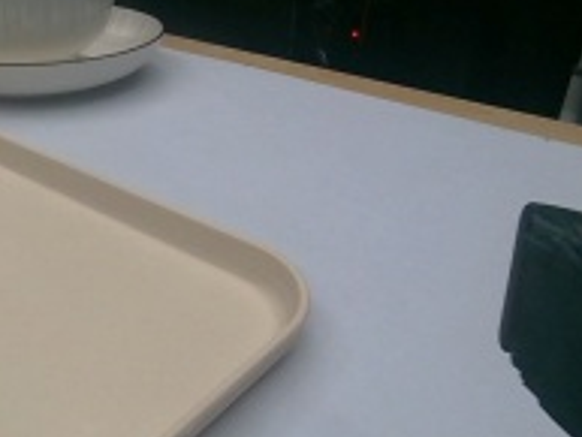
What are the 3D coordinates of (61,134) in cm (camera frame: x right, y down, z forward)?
(-12.2, -4.5, 33.4)

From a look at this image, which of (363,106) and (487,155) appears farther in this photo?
(363,106)

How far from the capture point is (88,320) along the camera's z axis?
0.663 feet

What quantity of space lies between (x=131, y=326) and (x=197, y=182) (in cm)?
11.1

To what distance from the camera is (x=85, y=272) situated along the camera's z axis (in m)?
0.224

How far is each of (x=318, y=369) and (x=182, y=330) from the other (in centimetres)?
4.2

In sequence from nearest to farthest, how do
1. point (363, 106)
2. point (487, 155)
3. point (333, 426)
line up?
point (333, 426) → point (487, 155) → point (363, 106)

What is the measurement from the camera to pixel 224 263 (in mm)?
234

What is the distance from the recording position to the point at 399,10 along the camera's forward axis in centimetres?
145.8

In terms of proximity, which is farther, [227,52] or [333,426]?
[227,52]

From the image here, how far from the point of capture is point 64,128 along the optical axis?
0.340 meters

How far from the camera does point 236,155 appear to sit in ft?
1.095

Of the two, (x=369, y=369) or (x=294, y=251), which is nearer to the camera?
(x=369, y=369)

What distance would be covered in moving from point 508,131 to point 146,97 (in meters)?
0.209

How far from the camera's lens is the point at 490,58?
1515 millimetres

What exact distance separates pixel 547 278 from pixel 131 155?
25.7cm

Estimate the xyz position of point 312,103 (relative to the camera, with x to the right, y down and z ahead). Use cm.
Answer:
(1.1, -7.0, 41.2)

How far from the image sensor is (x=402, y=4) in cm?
145.2

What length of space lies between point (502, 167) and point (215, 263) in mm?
176

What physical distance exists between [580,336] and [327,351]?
12.9 cm

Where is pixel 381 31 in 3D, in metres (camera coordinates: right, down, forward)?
(0.189, -0.406, 1.473)

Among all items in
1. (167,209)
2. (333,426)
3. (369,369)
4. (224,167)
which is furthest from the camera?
(224,167)

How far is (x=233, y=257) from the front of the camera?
0.762 feet
